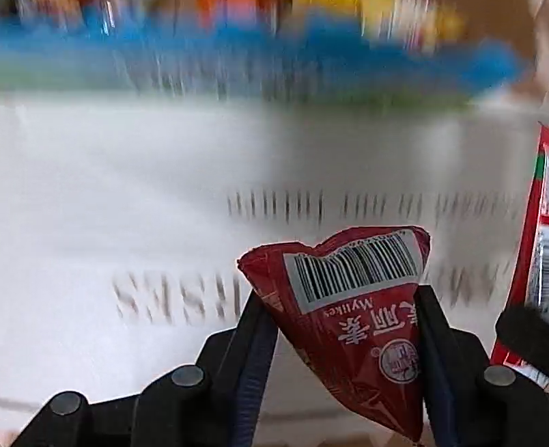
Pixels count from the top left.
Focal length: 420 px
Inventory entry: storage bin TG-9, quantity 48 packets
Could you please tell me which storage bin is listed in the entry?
Bin TG-9
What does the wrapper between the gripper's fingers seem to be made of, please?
It seems to be made of thin, flexible plastic film.
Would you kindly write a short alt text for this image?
A black gripper holds a small red packet in front of a blurry white surface with faint lettering.
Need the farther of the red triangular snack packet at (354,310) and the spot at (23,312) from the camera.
The spot at (23,312).
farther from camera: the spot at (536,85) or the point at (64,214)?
The spot at (536,85).
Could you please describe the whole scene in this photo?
A black gripper is holding a red packet with a barcode and white printed characters on it. Behind it is a blurry pale surface with faint upside-down lettering, and colourful items in yellow, red and blue run along the top. Part of another red item with a barcode shows at the right edge.
